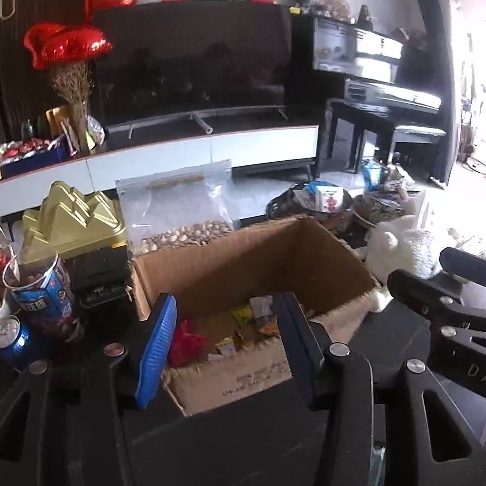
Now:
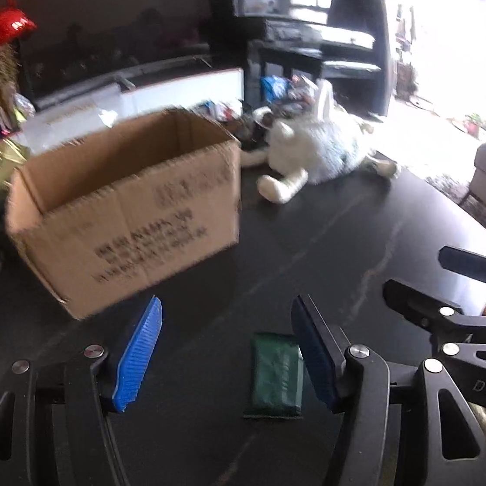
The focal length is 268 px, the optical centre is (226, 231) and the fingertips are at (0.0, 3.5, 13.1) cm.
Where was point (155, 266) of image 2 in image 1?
[275, 378]
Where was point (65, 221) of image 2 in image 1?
[224, 364]
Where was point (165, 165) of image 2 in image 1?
[325, 316]
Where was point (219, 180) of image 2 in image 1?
[353, 318]
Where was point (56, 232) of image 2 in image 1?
[210, 372]
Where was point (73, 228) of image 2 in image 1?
[228, 368]
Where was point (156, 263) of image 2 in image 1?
[276, 377]
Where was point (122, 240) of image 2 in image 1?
[262, 369]
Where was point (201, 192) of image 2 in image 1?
[339, 328]
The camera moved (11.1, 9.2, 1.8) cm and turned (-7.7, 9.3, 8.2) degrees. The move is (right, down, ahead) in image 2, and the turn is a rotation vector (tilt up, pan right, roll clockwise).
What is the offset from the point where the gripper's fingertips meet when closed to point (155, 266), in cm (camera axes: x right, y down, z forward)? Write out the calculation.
Same point in image 1: (275, 378)
Lens distortion: too large to triangulate
Depth: about 29.4 cm
Right of the camera = (x - centre x) * depth / focal length = (155 - 226) * 29.4 / 268 = -7.8 cm
Down from the camera = (y - centre y) * depth / focal length = (266 - 231) * 29.4 / 268 = 3.8 cm
From the fingertips = (right, down, depth) - fingertips = (-7.8, 3.8, 29.4) - (0.0, 3.5, 13.1) = (-7.8, 0.3, 16.3) cm
If I closed now, would that point be between the fingertips? no
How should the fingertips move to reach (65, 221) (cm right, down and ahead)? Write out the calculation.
Same point in image 1: (224, 364)
Lens distortion: too large to triangulate
Depth: about 19.3 cm
Right of the camera: about -13.3 cm
Down from the camera: about -0.8 cm
From the fingertips = (right, down, depth) - fingertips = (-13.3, -0.8, 19.3) - (0.0, 3.5, 13.1) = (-13.3, -4.3, 6.2) cm
If I closed now, would that point be between the fingertips? no
